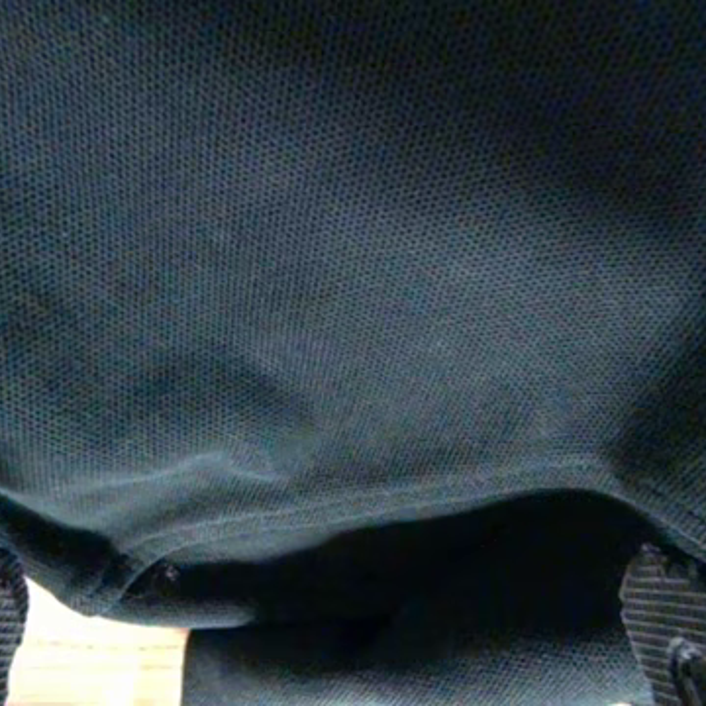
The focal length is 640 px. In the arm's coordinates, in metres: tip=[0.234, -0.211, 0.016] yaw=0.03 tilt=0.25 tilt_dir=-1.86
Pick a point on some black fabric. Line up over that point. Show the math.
Black fabric: pixel (279, 287)
Where the gripper would land: (333, 451)
Gap right in the picture ≈ -0.008 m
Gap up in the picture ≈ 0.034 m
Picture right, in the arm's axes = (cos(yaw), sin(yaw)) = (cos(0.03), sin(0.03)) = (1.000, 0.030)
Picture up, in the arm's axes = (-sin(yaw), cos(yaw)) = (-0.030, 1.000)
Move = gap right × picture right + gap up × picture up = -0.008 × (1.000, 0.030) + 0.034 × (-0.030, 1.000) = (-0.009, 0.034) m
Goal = tip + move = (0.234, -0.211) + (-0.009, 0.034) = (0.225, -0.177) m
Length of the move = √((-0.009)² + 0.034²) = 0.035 m
Lined up to begin with (within 0.02 m)? 0.035 ≥ 0.02, so no
